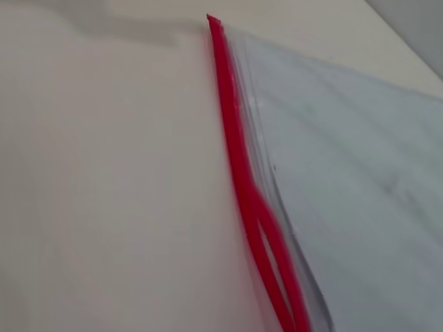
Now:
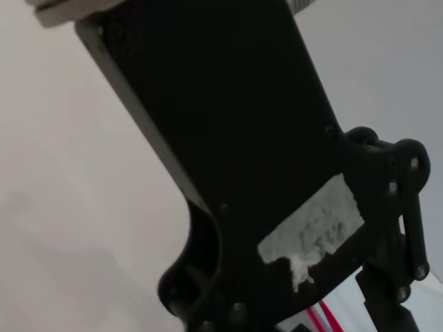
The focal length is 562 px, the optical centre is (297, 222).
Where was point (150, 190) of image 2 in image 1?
out of view
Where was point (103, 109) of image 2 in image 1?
out of view
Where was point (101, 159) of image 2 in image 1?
out of view
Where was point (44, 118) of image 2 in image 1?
out of view
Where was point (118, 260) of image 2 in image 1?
[105, 29]
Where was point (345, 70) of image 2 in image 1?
out of view
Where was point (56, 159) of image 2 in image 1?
out of view
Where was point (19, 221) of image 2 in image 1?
out of view
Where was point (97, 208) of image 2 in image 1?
out of view
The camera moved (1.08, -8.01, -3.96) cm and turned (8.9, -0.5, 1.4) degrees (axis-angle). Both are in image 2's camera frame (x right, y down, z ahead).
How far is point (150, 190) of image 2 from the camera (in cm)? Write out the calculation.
In image 1: out of view, so can't triangulate
Estimated depth ≈ 43.7 cm
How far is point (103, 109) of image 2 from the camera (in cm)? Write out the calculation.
In image 1: out of view, so can't triangulate
Estimated depth ≈ 48.9 cm
